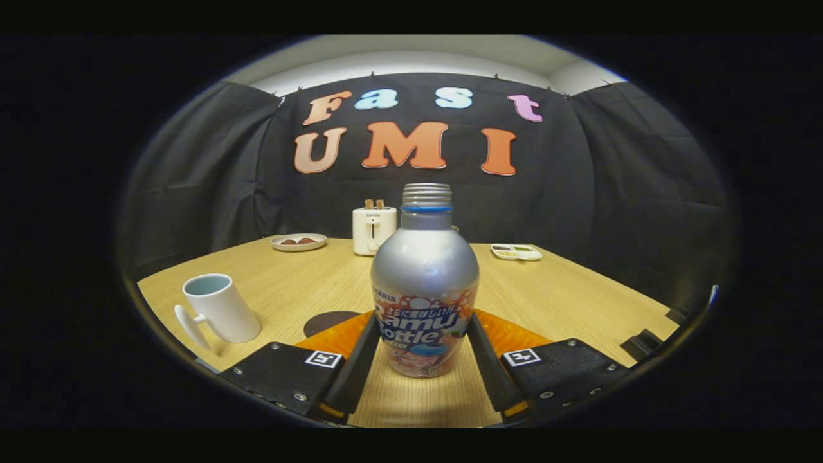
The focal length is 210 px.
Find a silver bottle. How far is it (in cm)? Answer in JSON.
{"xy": [425, 283], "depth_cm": 10.3}
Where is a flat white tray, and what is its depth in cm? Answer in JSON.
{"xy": [516, 251], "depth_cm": 62.4}
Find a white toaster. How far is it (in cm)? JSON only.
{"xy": [374, 229], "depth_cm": 62.3}
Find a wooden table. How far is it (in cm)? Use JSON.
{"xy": [566, 302], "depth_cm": 29.4}
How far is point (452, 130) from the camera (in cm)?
80.6
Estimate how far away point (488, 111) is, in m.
0.774
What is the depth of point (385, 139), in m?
0.841
